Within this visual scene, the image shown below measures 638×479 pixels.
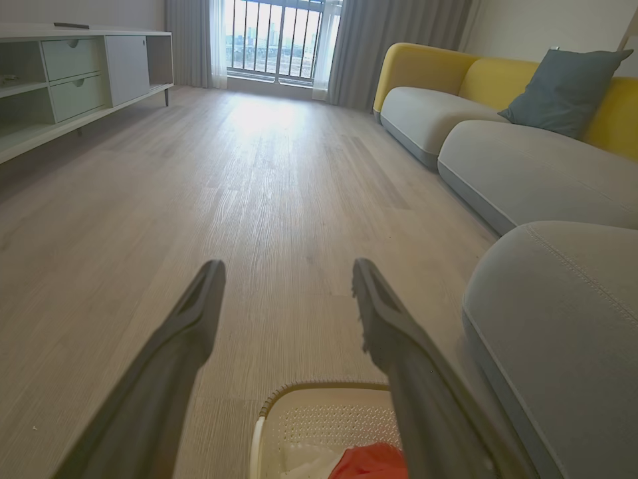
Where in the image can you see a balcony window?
(274, 40)

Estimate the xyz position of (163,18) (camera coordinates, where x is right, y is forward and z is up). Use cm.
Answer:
(-143.2, 280.6, 203.8)

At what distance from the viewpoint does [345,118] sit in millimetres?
2848

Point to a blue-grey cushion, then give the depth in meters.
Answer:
[563, 90], 1.566 meters

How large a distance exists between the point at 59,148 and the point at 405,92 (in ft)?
7.088

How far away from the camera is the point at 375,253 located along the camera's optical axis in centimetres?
109.3

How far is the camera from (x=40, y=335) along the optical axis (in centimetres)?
63.0

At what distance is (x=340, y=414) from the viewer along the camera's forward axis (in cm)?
51.2

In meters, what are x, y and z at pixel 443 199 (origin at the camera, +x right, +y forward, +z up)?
(0.595, 1.601, 0.192)

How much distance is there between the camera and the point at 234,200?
1254mm

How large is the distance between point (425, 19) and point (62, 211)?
139.37 inches

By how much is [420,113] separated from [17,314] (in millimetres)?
2097

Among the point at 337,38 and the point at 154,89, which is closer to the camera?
the point at 154,89

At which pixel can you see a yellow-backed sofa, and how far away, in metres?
(539,139), 1.341 metres

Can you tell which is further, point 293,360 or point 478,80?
point 478,80

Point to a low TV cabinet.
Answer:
[7, 100]

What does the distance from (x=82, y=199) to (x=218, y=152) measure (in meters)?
0.742

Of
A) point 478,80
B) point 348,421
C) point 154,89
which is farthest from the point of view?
point 478,80

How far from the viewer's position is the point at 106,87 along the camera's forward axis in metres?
1.432

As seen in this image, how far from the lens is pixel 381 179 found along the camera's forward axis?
1708 millimetres

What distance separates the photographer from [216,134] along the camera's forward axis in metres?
1.950
